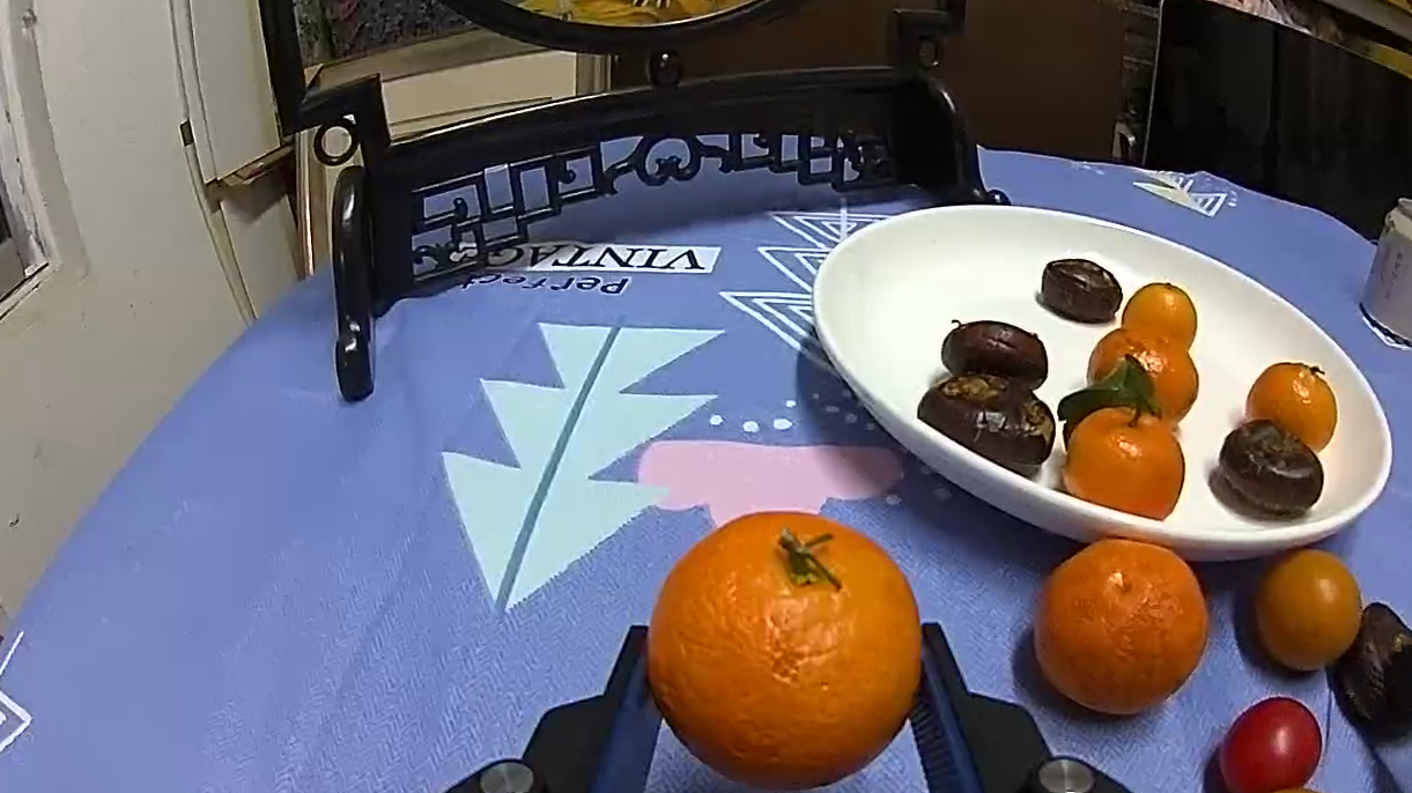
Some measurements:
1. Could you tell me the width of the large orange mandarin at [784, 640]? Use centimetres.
4.1
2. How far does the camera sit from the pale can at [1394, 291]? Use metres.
0.344
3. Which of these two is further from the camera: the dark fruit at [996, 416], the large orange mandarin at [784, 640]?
dark fruit
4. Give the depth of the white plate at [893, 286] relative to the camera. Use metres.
0.321
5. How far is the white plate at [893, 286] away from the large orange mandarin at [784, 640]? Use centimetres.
25.4
